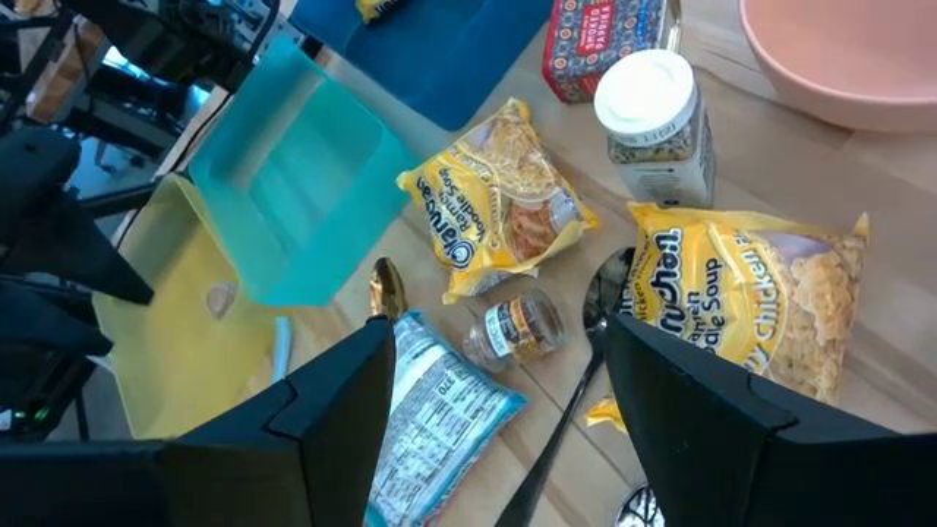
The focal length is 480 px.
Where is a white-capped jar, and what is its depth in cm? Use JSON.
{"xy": [649, 103], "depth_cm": 21.6}
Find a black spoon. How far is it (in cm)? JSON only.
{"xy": [603, 293], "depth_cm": 28.7}
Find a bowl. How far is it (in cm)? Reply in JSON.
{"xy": [844, 50], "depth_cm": 26.7}
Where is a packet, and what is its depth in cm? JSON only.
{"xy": [508, 214], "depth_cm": 31.3}
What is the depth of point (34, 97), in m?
1.31
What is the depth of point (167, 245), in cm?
61.2
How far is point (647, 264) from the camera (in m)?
0.25
